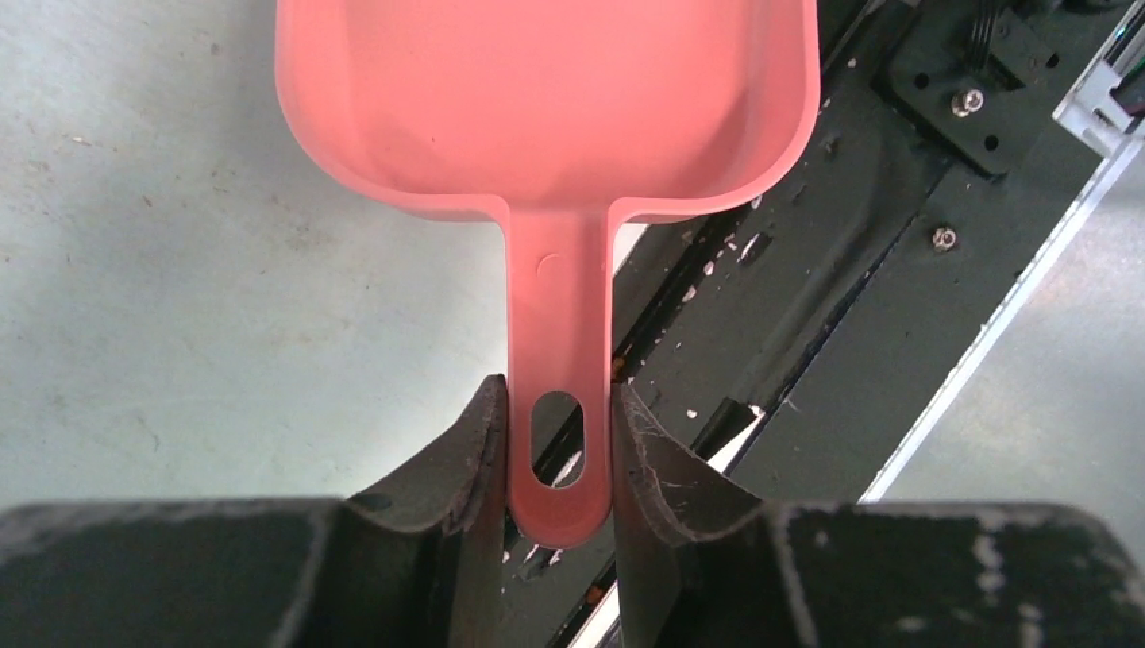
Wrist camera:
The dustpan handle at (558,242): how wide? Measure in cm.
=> Something like 2.4 centimeters.
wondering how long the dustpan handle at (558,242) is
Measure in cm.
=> My estimate is 7.8 centimeters.
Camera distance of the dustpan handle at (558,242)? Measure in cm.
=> About 13.7 centimeters from the camera.
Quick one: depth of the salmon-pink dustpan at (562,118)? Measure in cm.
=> Estimated at 16.8 centimeters.
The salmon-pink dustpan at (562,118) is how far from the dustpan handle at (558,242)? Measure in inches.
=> About 2.0 inches, straight-line.
